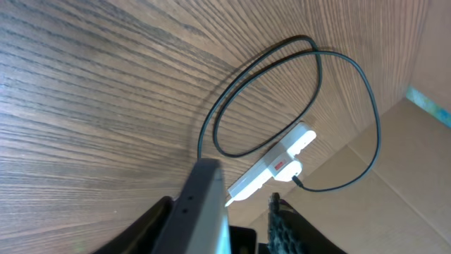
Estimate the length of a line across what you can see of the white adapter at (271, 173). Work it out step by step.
Physical size ≈ 20.1 cm
Opposite edges: (244, 199), (315, 133)
Size in pixels = √((315 − 244)² + (199 − 133)²) = 97 px
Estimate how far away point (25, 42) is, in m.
0.134
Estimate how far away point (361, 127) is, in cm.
66.8
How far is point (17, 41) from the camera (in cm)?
13.2
